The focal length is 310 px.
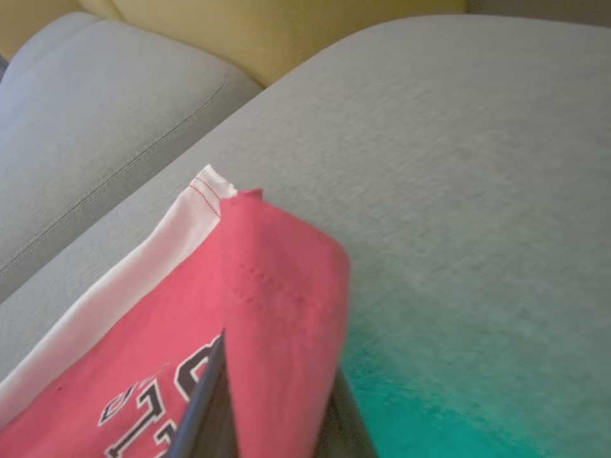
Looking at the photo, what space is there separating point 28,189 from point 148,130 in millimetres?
174

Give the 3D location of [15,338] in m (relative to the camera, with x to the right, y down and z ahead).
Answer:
(-0.188, 0.071, 0.176)

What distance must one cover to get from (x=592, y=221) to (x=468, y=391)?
0.075 metres

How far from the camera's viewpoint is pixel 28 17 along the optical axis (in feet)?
5.481

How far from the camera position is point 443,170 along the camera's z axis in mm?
149

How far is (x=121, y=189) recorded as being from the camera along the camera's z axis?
14.20 inches

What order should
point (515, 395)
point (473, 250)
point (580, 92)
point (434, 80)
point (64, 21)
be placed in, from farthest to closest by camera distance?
point (64, 21) > point (434, 80) > point (580, 92) > point (473, 250) > point (515, 395)

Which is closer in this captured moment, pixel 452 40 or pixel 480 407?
pixel 480 407

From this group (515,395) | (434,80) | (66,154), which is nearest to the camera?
(515,395)

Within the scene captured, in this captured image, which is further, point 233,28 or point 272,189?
point 233,28

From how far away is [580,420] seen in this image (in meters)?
0.084

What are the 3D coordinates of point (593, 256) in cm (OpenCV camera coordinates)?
(9.4, 0.9, 10.9)

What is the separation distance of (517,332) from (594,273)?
0.032 m

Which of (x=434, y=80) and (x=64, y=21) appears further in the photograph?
(x=64, y=21)

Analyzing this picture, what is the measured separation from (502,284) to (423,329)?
31mm

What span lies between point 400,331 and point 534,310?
1.61 inches

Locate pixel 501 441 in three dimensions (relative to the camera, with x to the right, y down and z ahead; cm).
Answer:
(5.3, 5.7, 8.5)

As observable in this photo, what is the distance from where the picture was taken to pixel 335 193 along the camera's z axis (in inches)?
6.24

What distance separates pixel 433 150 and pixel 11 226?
0.457 meters

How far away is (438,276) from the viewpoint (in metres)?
0.118

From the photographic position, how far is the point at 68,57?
0.750 metres

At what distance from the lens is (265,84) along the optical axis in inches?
17.50

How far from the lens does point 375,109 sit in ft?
0.635
